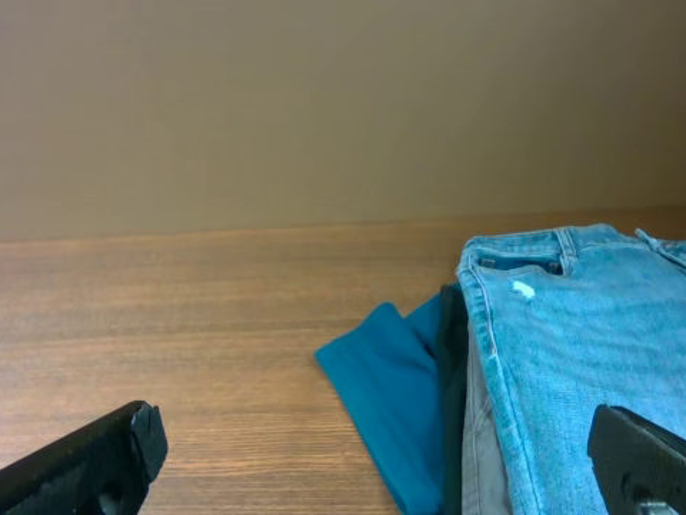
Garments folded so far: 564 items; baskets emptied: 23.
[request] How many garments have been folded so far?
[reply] So far, 564 items have been folded.
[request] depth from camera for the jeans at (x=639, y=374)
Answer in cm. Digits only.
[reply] 28.8
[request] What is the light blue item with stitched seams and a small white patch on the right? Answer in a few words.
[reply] A denim garment
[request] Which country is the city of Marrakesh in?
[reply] Marrakesh is in Morocco.
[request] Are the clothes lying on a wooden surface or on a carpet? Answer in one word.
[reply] Wooden
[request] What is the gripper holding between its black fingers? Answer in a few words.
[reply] Nothing, it's open
